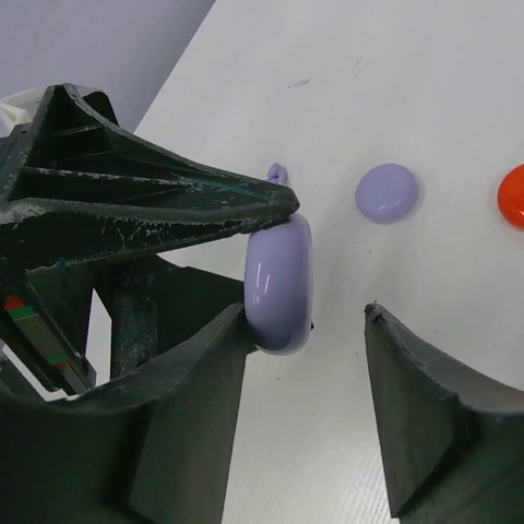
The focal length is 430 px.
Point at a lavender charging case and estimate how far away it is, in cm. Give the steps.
Pixel: (278, 283)
Opposite edges: (278, 225), (278, 354)
Apparent size = 354 − 225 = 129 px
Physical size ≈ 4.1 cm
Distance = focal length × physical size / apparent size = 430 × 4.1 / 129 = 13.7 cm
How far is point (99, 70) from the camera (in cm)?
60.3
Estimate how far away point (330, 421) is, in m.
0.297
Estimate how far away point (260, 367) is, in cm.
34.3
